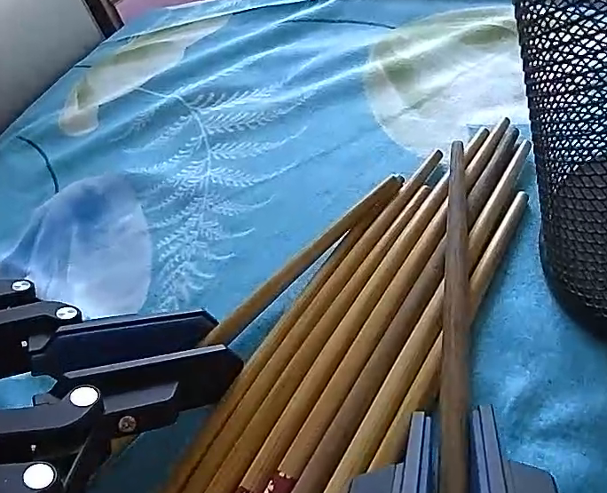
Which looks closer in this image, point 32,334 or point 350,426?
point 350,426

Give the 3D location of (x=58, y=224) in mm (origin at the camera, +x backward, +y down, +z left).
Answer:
(-287, -15, 141)

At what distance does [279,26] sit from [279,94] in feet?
0.29

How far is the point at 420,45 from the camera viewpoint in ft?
0.84

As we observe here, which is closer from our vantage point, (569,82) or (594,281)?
(569,82)

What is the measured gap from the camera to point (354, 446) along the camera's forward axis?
0.419 ft

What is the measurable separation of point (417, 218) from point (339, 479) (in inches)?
3.40

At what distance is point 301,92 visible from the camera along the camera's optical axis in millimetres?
267

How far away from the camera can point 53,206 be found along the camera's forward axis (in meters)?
0.30

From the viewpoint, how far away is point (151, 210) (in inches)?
9.86

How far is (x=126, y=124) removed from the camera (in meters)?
0.33

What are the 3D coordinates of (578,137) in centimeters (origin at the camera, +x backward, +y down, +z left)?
(-9.3, -2.2, -5.1)

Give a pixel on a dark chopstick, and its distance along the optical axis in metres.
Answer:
(454, 302), 0.137 metres

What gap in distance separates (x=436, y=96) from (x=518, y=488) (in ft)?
0.58

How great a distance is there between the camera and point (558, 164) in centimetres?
10.6

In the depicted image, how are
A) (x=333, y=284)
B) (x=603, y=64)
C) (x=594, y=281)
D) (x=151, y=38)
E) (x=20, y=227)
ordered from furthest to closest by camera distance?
(x=151, y=38) → (x=20, y=227) → (x=333, y=284) → (x=594, y=281) → (x=603, y=64)

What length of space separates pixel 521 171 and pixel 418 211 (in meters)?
0.04

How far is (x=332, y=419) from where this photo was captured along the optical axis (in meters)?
0.14
